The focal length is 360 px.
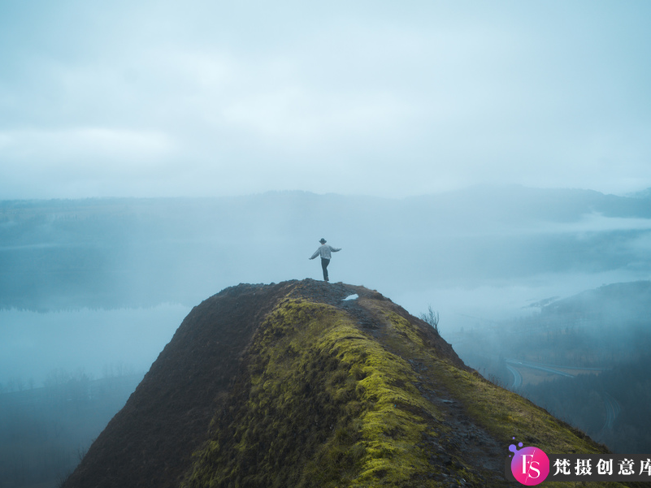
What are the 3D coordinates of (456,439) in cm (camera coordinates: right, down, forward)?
(341, 518, 937)

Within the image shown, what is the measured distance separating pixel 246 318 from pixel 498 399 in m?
22.0

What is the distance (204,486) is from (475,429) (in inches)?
520

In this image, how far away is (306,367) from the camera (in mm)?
16637

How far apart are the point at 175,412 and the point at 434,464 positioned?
72.0ft

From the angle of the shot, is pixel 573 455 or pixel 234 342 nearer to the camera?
pixel 573 455

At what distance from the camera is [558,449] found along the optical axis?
369 inches

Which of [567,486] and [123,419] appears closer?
[567,486]

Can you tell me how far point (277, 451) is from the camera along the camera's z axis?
13418mm

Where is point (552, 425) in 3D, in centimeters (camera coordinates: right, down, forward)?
(683, 554, 1080)

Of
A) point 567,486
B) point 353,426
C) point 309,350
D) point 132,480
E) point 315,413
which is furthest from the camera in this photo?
point 132,480

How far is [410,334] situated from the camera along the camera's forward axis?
1881cm

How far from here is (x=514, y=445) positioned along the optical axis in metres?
9.21

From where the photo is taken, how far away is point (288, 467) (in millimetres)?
11947

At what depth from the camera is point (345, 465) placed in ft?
29.0

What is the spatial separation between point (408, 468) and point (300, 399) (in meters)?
7.75

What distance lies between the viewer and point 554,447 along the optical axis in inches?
369

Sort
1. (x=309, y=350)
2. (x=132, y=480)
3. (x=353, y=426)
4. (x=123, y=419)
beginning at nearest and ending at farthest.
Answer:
1. (x=353, y=426)
2. (x=309, y=350)
3. (x=132, y=480)
4. (x=123, y=419)

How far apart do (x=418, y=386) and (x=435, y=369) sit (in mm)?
2163

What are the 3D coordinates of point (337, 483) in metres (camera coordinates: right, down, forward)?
(0.29, 5.74, 8.52)

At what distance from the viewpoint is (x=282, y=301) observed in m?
26.9

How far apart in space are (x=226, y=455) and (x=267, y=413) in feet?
9.93

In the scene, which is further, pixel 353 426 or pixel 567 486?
pixel 353 426
